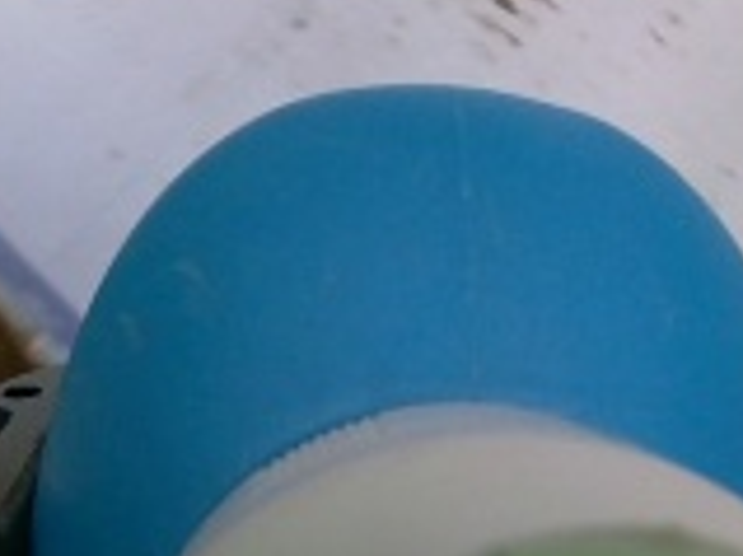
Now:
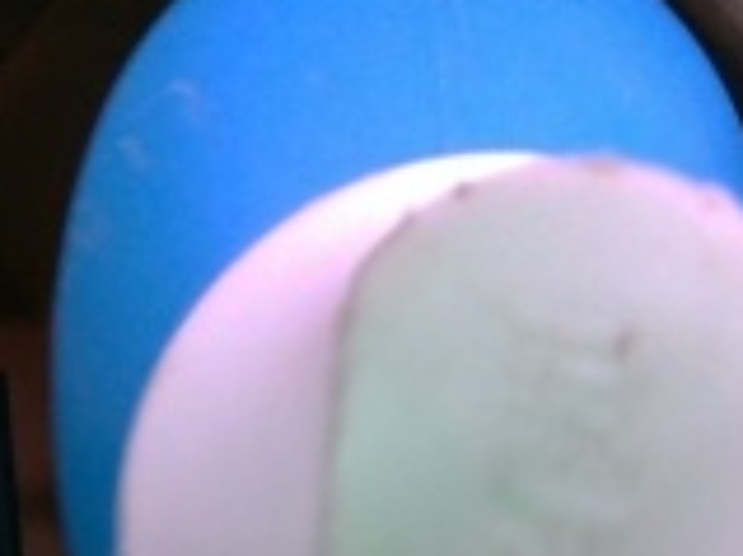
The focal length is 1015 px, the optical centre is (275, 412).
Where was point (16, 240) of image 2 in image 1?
out of view
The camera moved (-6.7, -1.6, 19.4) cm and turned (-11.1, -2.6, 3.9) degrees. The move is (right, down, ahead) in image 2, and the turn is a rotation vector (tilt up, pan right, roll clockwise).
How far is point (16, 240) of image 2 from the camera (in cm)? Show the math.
Same point in image 1: out of view, so can't triangulate
Depth by eye ≈ 23.2 cm
